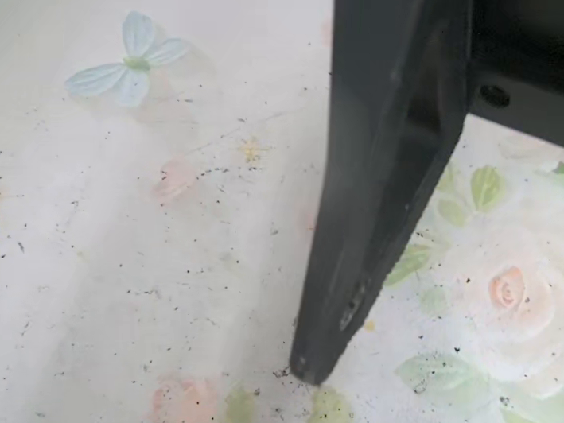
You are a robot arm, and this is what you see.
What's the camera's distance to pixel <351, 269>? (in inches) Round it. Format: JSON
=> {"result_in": 3}
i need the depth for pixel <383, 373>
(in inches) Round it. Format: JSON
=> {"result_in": 13}
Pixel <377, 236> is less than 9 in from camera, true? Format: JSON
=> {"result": true}
